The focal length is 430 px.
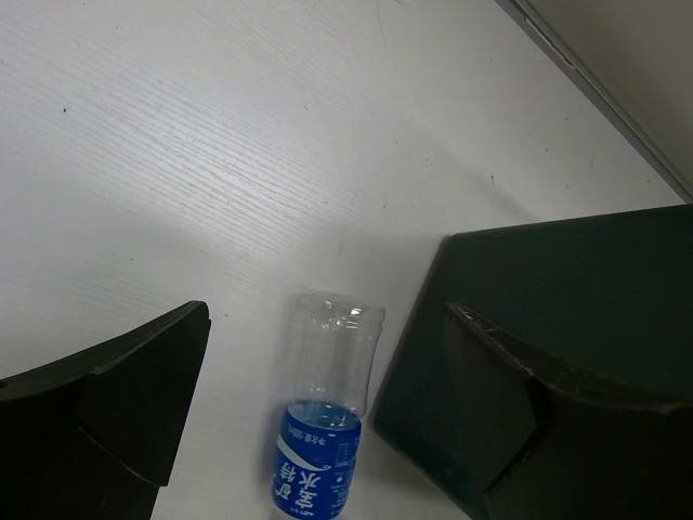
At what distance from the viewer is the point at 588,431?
61mm

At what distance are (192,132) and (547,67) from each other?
41.0cm

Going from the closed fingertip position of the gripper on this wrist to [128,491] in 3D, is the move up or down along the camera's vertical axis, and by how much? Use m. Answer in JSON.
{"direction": "down", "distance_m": 0.035}

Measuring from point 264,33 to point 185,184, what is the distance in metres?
0.136

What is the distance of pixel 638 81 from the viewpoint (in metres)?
0.524

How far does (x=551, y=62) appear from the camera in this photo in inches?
19.19

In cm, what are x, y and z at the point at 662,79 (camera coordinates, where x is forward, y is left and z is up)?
(51.0, -39.3, 22.4)

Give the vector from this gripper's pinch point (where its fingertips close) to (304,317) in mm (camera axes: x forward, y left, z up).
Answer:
(208, 23, -28)

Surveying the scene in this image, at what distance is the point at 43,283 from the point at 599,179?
1.966ft

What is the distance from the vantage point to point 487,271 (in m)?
0.347

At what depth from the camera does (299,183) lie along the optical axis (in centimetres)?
35.0

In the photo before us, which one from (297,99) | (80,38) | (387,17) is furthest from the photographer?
(387,17)

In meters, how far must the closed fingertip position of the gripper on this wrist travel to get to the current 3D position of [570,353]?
0.182

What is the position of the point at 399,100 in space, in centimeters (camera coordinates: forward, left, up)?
(39.2, -5.6, 15.1)

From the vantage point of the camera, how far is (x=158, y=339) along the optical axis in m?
0.111

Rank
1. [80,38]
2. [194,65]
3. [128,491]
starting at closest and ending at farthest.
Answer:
[128,491] < [80,38] < [194,65]

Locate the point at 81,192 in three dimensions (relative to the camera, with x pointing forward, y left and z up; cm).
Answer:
(28.0, 17.0, 4.8)

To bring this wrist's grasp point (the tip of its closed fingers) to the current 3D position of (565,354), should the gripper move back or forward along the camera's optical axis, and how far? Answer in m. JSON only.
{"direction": "forward", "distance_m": 0.106}

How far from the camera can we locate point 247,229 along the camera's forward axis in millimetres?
332

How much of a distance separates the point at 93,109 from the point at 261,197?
0.127 meters

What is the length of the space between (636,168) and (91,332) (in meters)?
0.666

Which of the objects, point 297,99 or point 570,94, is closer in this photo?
point 297,99

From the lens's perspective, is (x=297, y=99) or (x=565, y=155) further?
(x=565, y=155)

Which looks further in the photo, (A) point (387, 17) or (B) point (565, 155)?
(B) point (565, 155)

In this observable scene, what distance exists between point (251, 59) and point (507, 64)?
0.285m

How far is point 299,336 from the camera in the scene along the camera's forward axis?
0.356 m

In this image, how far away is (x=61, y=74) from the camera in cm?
27.2
